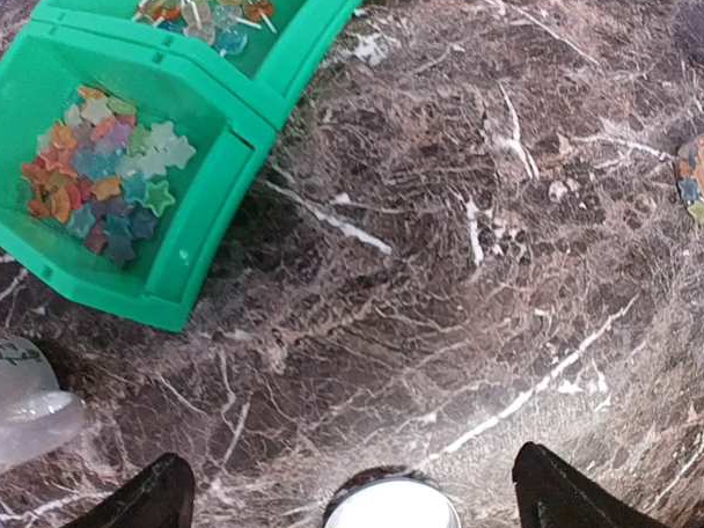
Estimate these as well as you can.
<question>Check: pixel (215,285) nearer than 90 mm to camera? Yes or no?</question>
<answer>no</answer>
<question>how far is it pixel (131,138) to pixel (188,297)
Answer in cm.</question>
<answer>11.9 cm</answer>
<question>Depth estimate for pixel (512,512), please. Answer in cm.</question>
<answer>21.5 cm</answer>
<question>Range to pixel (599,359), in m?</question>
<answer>0.229 m</answer>
